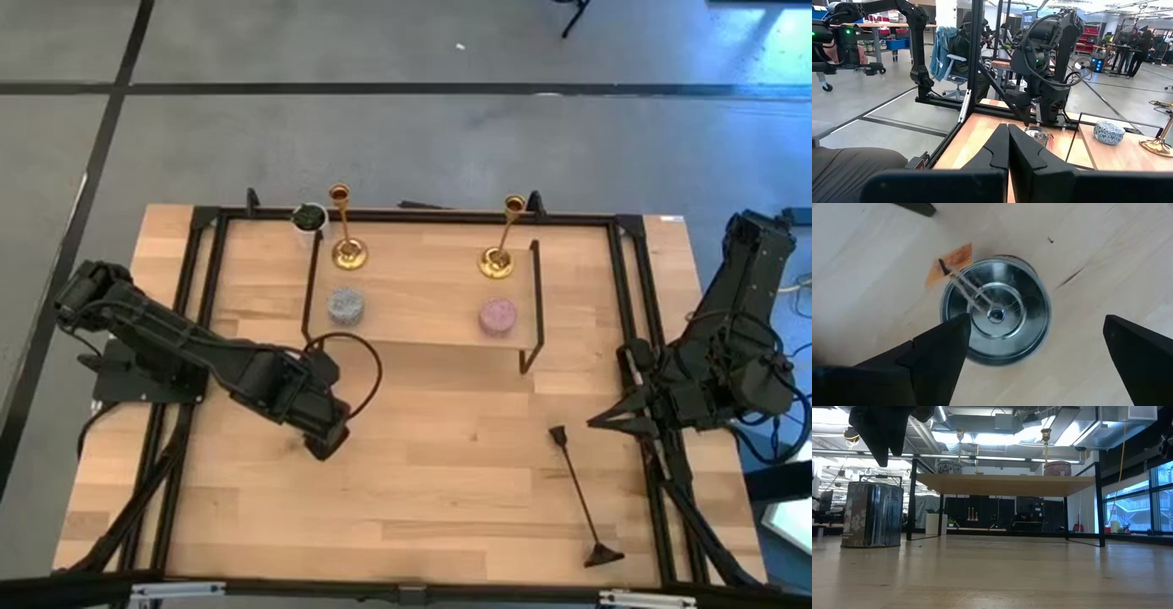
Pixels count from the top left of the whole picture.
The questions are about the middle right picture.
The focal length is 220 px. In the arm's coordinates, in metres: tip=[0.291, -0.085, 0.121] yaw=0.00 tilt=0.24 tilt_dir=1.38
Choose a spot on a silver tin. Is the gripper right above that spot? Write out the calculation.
Silver tin: pixel (993, 319)
Where the gripper would land: (1026, 303)
Error right in the image ≈ -0.024 m
Error up in the image ≈ -0.011 m
Image right, in the arm's axes = (cos(yaw), sin(yaw)) = (cos(0.00), sin(0.00)) = (1.000, 0.000)
Image up, in the arm's axes = (-sin(yaw), cos(yaw)) = (0.000, 1.000)
Move = error right × image right + error up × image up = -0.024 × (1.000, 0.000) + (-0.011) × (0.000, 1.000) = (-0.024, -0.011) m
Goal = tip + move = (0.291, -0.085) + (-0.024, -0.011) = (0.267, -0.096) m
Distance to move = √((-0.024)² + (-0.011)²) = 0.026 m
Lined up (within 0.02 m)? 0.026 ≥ 0.02, so no
